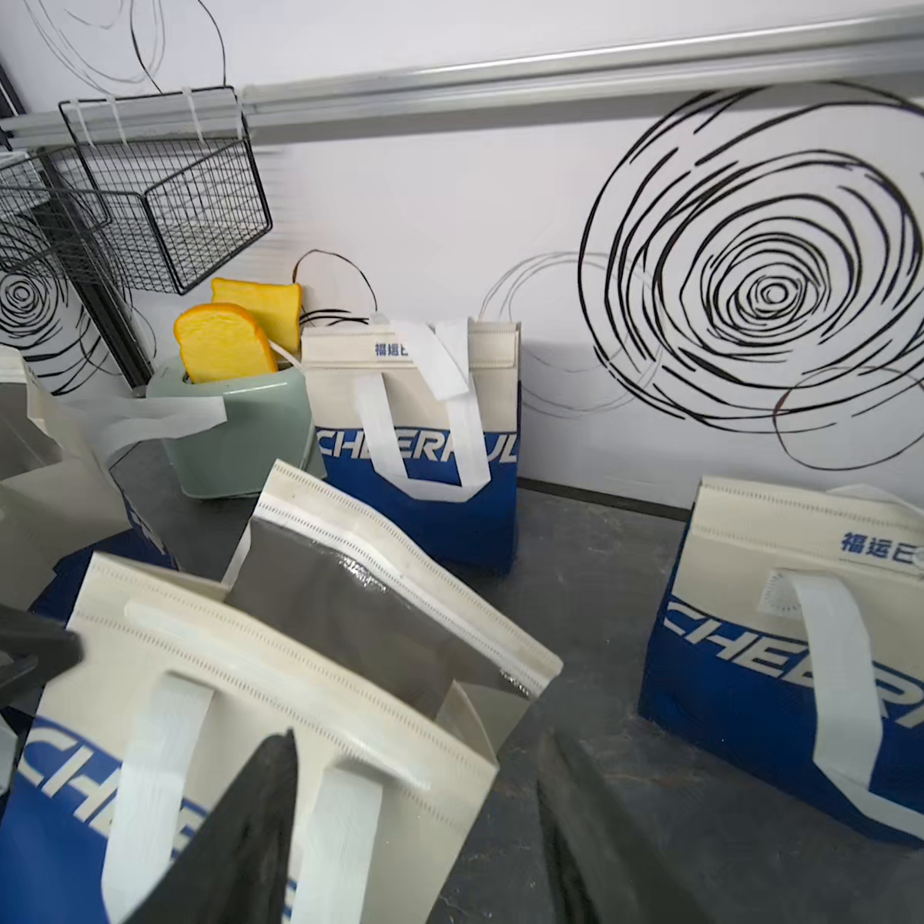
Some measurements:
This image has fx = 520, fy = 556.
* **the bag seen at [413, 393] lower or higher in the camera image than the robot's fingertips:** Higher.
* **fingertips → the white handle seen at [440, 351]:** 326 mm.
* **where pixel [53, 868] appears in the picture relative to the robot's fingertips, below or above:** Below.
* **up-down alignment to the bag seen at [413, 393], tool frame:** Down 63 mm.
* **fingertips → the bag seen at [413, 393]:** 365 mm.
